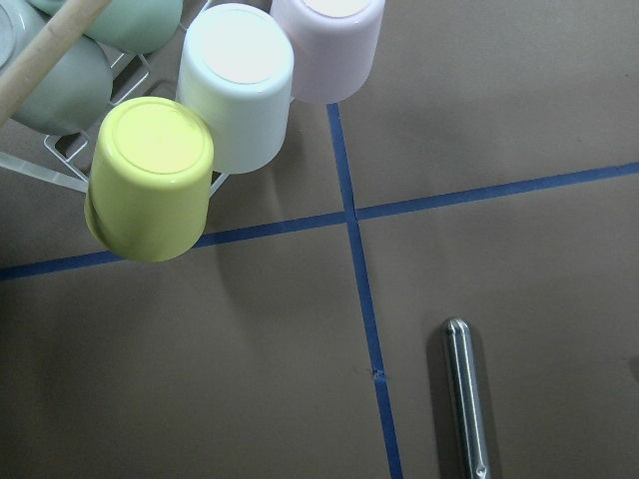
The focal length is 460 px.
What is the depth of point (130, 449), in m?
0.375
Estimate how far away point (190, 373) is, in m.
0.379
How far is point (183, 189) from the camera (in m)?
0.240
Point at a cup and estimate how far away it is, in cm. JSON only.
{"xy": [152, 167], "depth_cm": 23.2}
